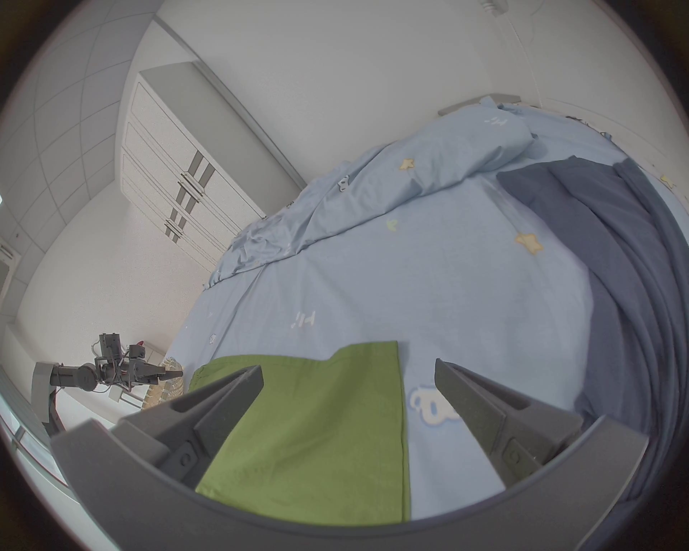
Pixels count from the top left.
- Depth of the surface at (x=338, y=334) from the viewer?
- 23.9 centimetres
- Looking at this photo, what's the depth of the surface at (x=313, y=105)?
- 97.5 centimetres
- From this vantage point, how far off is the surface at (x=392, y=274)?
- 25.2 centimetres
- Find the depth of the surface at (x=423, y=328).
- 18.0 centimetres
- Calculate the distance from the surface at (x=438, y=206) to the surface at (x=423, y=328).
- 21.8 centimetres
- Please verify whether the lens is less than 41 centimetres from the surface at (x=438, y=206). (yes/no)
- yes
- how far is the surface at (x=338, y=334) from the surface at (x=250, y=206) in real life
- 122.2 centimetres
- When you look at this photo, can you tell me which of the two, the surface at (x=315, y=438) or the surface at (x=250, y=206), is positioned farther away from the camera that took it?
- the surface at (x=250, y=206)
